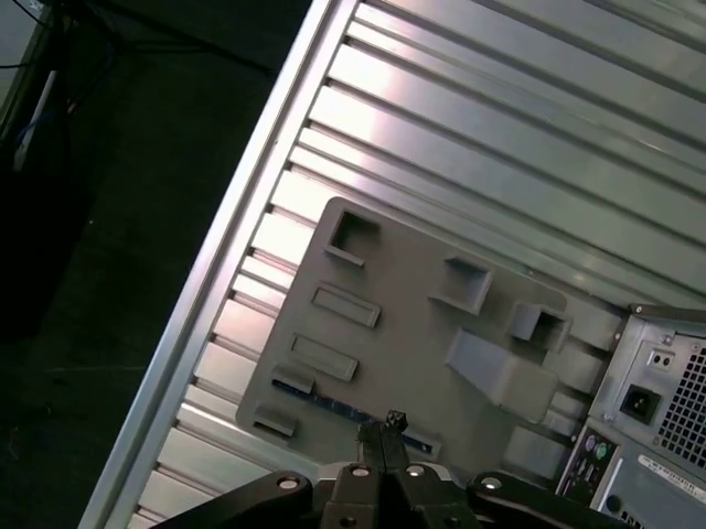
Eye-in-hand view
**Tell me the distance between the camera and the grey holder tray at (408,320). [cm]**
36.3 centimeters

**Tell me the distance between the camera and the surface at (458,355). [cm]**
34.1 centimeters

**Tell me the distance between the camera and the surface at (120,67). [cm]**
121.6 centimeters

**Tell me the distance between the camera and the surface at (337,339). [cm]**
36.1 centimeters

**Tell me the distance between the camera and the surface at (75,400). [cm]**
118.7 centimeters

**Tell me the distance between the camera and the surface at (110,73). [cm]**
121.5 centimeters

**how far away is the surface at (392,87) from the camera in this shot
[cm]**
37.3 centimeters

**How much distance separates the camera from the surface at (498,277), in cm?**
36.6 centimeters

